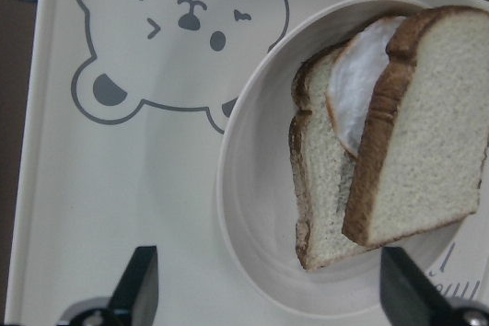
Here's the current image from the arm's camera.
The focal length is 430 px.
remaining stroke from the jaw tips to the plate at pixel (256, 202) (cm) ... 9.9
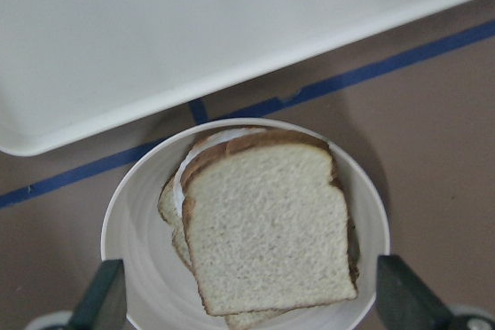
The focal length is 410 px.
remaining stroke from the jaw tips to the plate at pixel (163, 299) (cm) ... 14.7
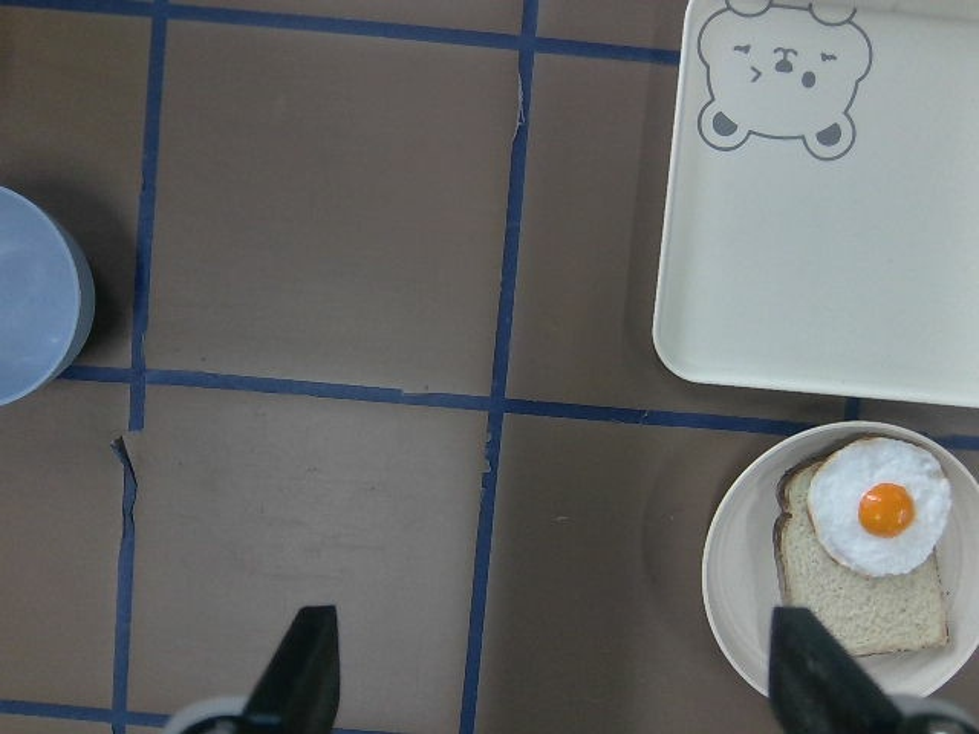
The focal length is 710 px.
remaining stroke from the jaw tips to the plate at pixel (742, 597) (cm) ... 31.0
